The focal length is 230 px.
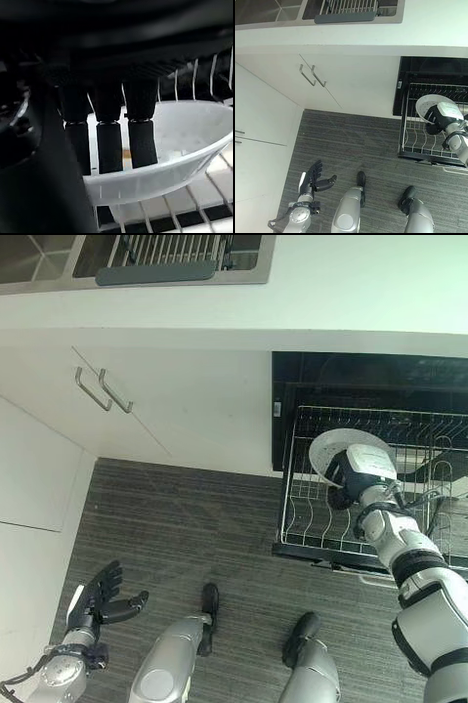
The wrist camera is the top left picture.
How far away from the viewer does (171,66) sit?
7.1cm

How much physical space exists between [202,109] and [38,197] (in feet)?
0.536

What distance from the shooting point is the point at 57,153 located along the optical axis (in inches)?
2.48

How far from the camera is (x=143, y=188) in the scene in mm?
113

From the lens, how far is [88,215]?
79 millimetres

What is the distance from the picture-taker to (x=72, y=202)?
6.9cm

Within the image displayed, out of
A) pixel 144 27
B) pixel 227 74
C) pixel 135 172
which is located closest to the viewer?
pixel 144 27

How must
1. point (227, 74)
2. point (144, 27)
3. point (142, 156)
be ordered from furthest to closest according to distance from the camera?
point (227, 74) > point (142, 156) > point (144, 27)

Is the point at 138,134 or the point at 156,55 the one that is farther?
the point at 138,134

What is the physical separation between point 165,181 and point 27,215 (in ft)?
0.245

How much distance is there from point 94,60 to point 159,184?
79 mm

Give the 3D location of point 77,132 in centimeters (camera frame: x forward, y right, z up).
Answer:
(13.5, -2.3, -1.0)

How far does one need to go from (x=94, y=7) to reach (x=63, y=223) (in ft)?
0.197

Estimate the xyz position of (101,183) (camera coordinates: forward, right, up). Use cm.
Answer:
(10.5, -0.7, -3.2)

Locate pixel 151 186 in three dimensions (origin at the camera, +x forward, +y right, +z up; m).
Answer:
(0.114, 0.017, -0.035)

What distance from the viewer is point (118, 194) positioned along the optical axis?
0.366 ft

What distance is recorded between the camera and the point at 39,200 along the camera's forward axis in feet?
0.197

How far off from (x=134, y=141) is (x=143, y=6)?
0.091 metres

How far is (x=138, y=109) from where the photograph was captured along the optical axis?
0.133m

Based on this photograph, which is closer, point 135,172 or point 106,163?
point 135,172

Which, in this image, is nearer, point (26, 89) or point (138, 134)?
point (26, 89)

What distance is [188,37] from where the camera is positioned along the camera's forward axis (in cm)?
5.7

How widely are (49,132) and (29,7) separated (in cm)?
2.9
